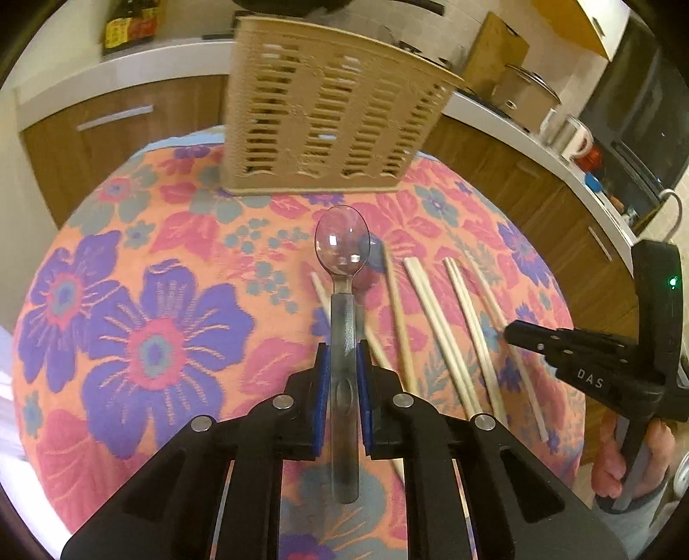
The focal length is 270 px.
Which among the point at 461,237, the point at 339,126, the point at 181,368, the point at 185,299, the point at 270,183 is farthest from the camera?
the point at 461,237

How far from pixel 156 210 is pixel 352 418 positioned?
20.4cm

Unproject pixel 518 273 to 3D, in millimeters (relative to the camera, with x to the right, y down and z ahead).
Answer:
(215, -15, 274)

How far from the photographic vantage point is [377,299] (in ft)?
0.615

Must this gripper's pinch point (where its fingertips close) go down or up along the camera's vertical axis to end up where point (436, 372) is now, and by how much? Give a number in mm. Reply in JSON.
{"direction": "down", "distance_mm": 25}

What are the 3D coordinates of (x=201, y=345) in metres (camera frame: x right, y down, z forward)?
(-0.081, 0.034, 0.131)

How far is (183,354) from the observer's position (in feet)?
0.410

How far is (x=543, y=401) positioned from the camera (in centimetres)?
18.2

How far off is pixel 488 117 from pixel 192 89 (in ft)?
1.816

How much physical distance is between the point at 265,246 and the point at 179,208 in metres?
0.083

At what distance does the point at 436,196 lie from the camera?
301 millimetres

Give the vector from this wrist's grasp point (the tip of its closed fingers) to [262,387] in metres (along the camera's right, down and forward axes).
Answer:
(-0.044, 0.020, 0.000)

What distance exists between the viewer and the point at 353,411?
112 mm

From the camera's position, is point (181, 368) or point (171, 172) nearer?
point (181, 368)

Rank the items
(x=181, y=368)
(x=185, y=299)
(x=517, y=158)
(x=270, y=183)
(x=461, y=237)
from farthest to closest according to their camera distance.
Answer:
(x=517, y=158) > (x=461, y=237) > (x=270, y=183) > (x=185, y=299) > (x=181, y=368)

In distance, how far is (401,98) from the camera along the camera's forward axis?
6.71 inches

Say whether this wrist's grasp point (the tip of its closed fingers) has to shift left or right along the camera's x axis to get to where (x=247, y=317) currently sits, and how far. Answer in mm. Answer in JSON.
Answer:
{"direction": "left", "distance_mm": 57}

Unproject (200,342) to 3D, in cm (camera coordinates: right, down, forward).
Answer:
(-8.1, 3.2, 13.2)

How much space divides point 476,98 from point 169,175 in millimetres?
730

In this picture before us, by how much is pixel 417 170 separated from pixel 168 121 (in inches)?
14.95

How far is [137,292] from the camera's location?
13.2 centimetres

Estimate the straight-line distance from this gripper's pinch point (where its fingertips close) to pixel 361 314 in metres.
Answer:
0.047

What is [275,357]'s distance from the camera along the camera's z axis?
0.143m

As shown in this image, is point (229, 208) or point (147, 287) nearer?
point (147, 287)

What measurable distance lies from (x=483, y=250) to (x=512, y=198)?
64.7cm

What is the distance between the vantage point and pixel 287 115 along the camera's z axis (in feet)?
0.520

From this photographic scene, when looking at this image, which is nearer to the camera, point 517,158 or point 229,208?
point 229,208
